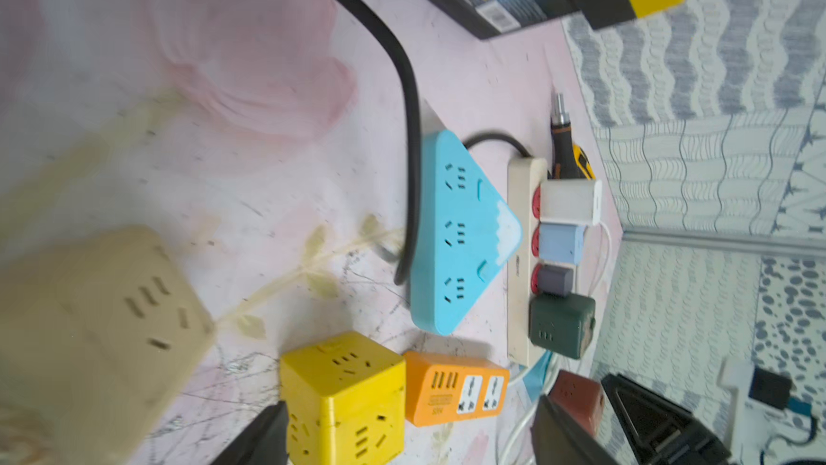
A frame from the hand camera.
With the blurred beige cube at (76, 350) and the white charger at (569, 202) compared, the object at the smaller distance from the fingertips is the blurred beige cube.
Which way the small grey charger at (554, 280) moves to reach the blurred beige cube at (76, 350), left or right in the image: left.
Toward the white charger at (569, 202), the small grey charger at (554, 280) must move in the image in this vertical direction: up.
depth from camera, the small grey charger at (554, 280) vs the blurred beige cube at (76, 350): farther
